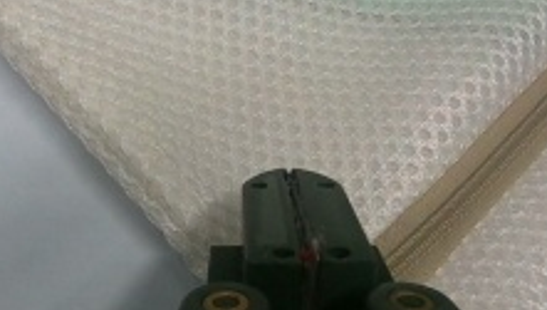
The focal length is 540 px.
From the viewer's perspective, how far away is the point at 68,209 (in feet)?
0.351

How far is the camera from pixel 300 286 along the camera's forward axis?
0.075 metres

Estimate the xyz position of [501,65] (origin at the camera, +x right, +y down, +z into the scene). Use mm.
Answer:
(59, -23, 145)

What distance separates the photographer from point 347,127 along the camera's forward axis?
0.127 metres

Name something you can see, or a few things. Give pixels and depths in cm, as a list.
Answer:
- zipper [506, 152]: 12.6 cm

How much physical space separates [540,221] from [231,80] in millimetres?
81

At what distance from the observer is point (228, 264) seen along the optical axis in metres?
0.084

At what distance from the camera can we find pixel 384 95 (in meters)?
0.135

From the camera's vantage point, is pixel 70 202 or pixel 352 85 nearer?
pixel 70 202

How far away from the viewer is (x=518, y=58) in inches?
5.83

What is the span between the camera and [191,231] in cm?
10.1

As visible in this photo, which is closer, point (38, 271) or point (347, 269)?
point (347, 269)

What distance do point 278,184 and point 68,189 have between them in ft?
0.149

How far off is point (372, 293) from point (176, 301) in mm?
46

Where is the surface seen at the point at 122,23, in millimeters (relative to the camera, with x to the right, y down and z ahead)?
(-36, -31, 128)

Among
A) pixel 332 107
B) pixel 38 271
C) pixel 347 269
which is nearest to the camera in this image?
pixel 347 269

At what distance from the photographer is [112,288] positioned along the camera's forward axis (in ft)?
0.334
